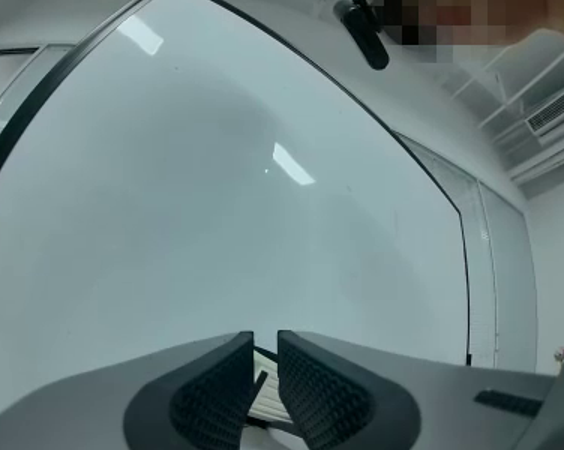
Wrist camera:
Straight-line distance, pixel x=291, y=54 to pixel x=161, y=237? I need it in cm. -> 41.4 cm.
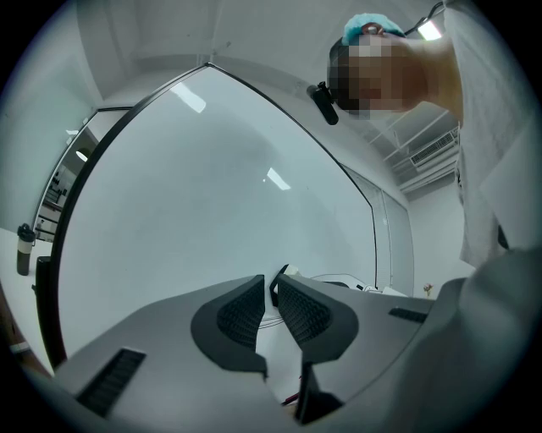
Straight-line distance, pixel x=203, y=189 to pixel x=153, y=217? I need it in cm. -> 8.1 cm.
